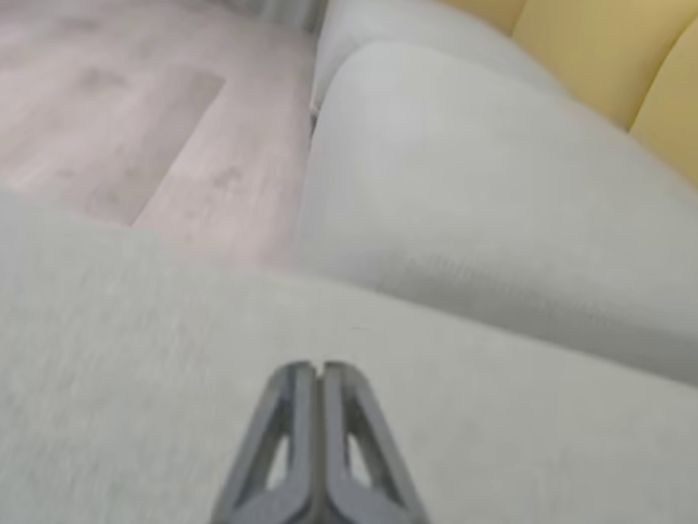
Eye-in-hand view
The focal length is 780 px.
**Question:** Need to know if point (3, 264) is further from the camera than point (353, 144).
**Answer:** no

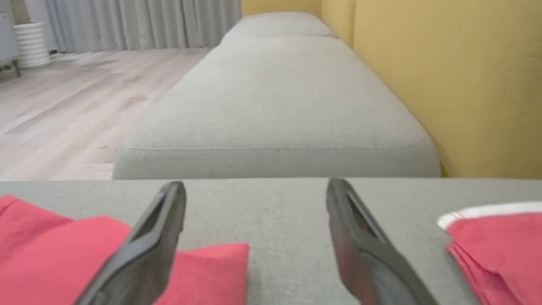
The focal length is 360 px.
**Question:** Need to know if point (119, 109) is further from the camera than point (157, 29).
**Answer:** no

